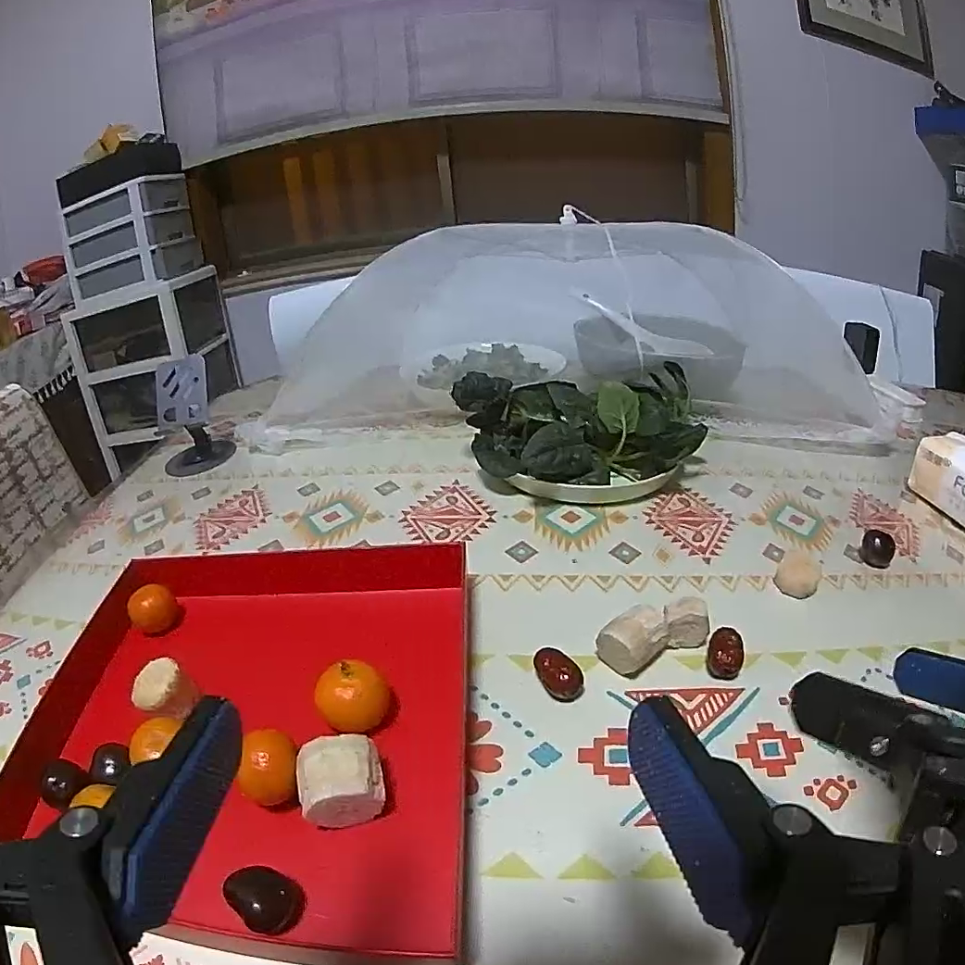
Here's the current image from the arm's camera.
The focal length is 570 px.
Operator: Given a 10 millimetres finger opening, is the orange fruit at x=350, y=695 too wide?
A: Yes
B: No
Robot: A: Yes
Operator: Along the camera's axes, how far is it from the red tray at x=263, y=623 to the orange fruit at x=350, y=695 in each of left/right, up/down and forward/back?
A: left by 69 millimetres, then down by 21 millimetres, then back by 87 millimetres
B: left by 69 millimetres, then up by 21 millimetres, then back by 87 millimetres
C: right by 69 millimetres, then up by 21 millimetres, then back by 87 millimetres
D: right by 69 millimetres, then down by 21 millimetres, then back by 87 millimetres
Robot: D: right by 69 millimetres, then down by 21 millimetres, then back by 87 millimetres
